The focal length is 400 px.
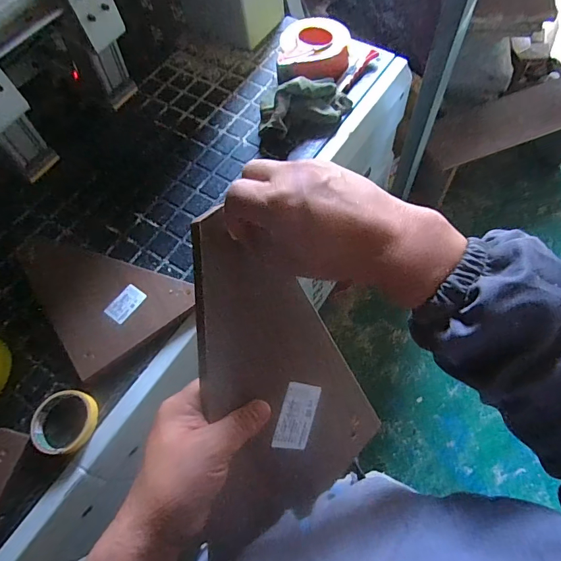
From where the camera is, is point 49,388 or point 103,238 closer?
point 49,388

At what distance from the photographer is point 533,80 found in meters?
1.630

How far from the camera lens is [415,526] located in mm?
260

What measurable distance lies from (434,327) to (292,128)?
64.5 centimetres

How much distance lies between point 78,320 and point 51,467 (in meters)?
0.219

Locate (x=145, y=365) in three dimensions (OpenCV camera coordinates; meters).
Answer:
(-0.218, 0.137, 0.669)

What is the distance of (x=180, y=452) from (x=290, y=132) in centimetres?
66.6

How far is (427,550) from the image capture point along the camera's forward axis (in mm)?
236

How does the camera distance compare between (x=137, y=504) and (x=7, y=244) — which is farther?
(x=7, y=244)

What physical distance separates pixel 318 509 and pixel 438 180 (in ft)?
4.876

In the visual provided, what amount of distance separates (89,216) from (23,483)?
45.9 centimetres

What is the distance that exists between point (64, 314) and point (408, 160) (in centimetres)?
87.5

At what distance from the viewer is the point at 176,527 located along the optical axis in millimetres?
295

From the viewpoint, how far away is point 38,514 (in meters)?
0.591

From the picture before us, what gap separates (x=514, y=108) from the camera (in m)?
1.646

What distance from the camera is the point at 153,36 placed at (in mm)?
1024

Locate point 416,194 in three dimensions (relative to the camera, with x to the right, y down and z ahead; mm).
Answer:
(554, -349, 1617)

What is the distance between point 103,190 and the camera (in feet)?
2.725

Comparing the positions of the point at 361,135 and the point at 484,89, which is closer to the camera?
the point at 361,135

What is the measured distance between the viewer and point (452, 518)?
25.3 cm

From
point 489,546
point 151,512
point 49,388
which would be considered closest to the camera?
point 489,546

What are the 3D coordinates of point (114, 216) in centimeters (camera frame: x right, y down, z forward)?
(-31.8, -12.3, 79.7)

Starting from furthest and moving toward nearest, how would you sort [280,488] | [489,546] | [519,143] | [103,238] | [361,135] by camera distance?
[519,143]
[361,135]
[103,238]
[280,488]
[489,546]
